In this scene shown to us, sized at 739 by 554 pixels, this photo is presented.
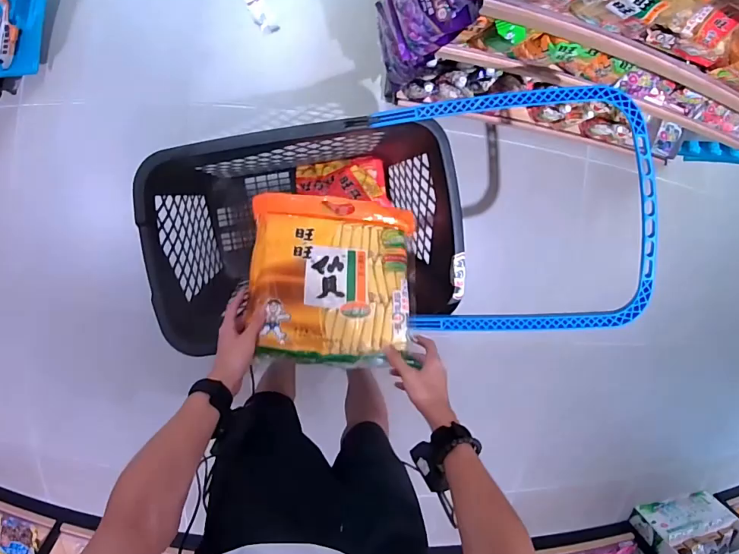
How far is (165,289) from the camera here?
0.811 m

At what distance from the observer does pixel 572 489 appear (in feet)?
5.220

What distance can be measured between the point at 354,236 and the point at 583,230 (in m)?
0.788

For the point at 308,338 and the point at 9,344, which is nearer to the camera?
the point at 308,338

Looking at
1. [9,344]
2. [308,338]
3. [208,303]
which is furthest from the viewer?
[9,344]

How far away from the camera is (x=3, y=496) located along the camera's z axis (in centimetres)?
120.0

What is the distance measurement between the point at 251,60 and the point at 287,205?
2.008ft

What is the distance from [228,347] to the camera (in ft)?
1.927

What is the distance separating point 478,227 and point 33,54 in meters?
1.384

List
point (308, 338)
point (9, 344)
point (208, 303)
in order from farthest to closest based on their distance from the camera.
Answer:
point (9, 344) → point (208, 303) → point (308, 338)

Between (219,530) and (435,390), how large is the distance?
0.333 metres

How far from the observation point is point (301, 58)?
3.742 feet

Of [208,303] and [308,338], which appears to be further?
[208,303]

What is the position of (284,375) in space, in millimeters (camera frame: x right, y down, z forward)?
(-184, 214, 988)

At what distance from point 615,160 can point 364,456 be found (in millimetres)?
1079

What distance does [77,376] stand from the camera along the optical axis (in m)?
1.310

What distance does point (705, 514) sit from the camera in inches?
55.77

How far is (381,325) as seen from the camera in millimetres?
694

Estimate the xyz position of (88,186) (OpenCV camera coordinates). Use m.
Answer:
(-0.832, -0.267, 1.189)

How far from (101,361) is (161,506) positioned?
1.211 meters

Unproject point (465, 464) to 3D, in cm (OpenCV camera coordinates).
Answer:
(10.8, 21.0, 48.7)

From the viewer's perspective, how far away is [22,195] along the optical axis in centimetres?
113.0
